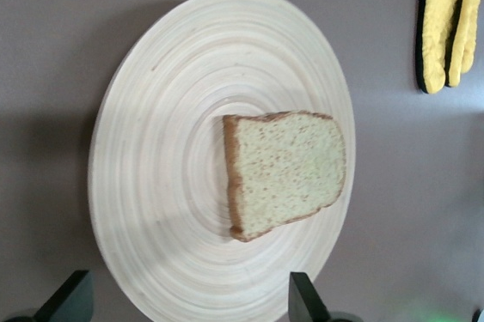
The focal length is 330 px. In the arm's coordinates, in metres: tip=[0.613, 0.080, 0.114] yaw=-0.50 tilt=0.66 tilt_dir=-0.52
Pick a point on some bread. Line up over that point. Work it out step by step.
Bread: pixel (286, 157)
Going straight down, the gripper lands at: (122, 247)
Gap right in the picture ≈ 0.171 m
Gap up in the picture ≈ 0.052 m
Picture right, in the arm's axes = (cos(yaw), sin(yaw)) = (cos(-0.50), sin(-0.50)) = (0.878, -0.479)
Picture up, in the arm's axes = (-sin(yaw), cos(yaw)) = (0.479, 0.878)
Move = gap right × picture right + gap up × picture up = 0.171 × (0.878, -0.479) + 0.052 × (0.479, 0.878) = (0.175, -0.036) m
Target = tip + move = (0.613, 0.080) + (0.175, -0.036) = (0.788, 0.044) m
Distance to move = √(0.175² + (-0.036)²) = 0.179 m
Lined up before the move (within 0.02 m)? 0.179 ≥ 0.02, so no
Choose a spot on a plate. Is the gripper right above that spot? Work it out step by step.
Plate: pixel (235, 50)
Going straight down, the gripper lands at: (122, 247)
Gap right in the picture ≈ 0.111 m
Gap up in the picture ≈ 0.149 m
Picture right, in the arm's axes = (cos(yaw), sin(yaw)) = (cos(-0.50), sin(-0.50)) = (0.878, -0.479)
Picture up, in the arm's axes = (-sin(yaw), cos(yaw)) = (0.479, 0.878)
Move = gap right × picture right + gap up × picture up = 0.111 × (0.878, -0.479) + 0.149 × (0.479, 0.878) = (0.169, 0.078) m
Target = tip + move = (0.613, 0.080) + (0.169, 0.078) = (0.782, 0.158) m
Distance to move = √(0.169² + 0.078²) = 0.186 m
Lined up (within 0.02 m)? 0.186 ≥ 0.02, so no
